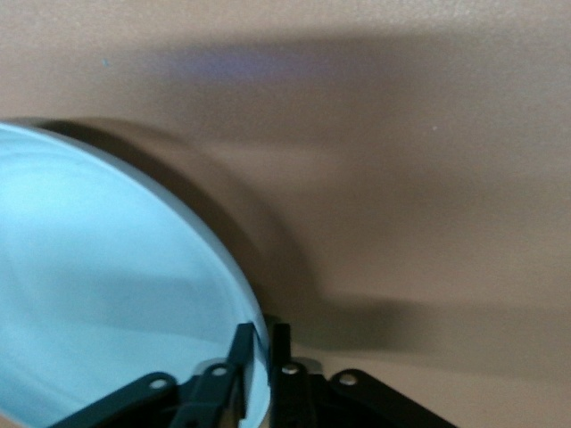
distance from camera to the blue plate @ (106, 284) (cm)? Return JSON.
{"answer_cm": 18.2}
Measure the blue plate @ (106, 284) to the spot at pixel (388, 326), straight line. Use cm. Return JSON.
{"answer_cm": 14.5}
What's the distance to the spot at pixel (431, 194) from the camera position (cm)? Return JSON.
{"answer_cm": 12.4}
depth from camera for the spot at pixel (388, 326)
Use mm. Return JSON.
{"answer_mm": 156}
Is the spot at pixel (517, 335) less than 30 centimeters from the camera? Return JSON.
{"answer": true}
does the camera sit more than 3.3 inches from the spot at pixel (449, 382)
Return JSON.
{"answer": true}
